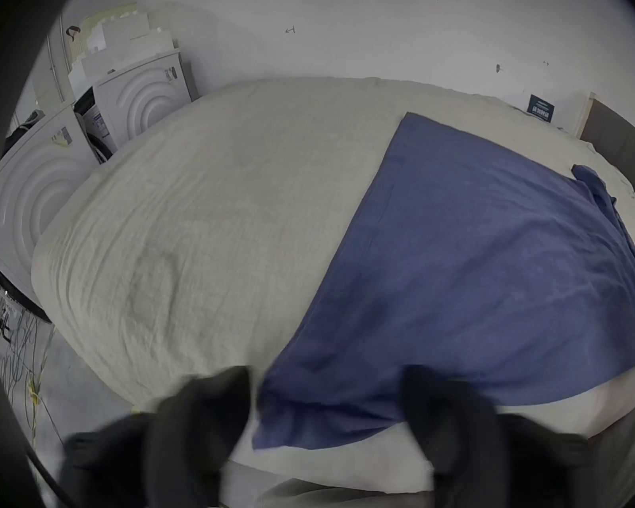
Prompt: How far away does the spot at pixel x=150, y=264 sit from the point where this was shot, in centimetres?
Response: About 20.0 cm

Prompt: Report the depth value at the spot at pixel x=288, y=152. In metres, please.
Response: About 0.299 m

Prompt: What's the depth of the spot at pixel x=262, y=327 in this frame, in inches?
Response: About 6.0 in

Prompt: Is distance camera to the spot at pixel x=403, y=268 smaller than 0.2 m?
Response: Yes

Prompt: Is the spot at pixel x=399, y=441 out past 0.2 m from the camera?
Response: No

